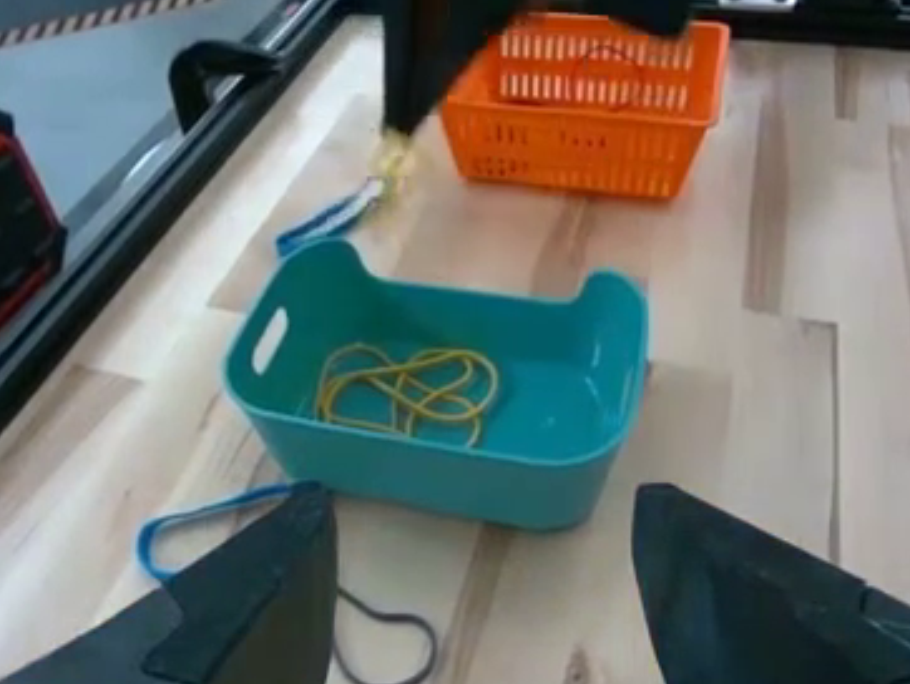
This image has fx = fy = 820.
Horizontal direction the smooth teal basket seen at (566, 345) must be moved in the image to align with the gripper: left.
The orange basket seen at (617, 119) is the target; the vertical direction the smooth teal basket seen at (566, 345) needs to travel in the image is up.
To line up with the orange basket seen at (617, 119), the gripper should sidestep right.
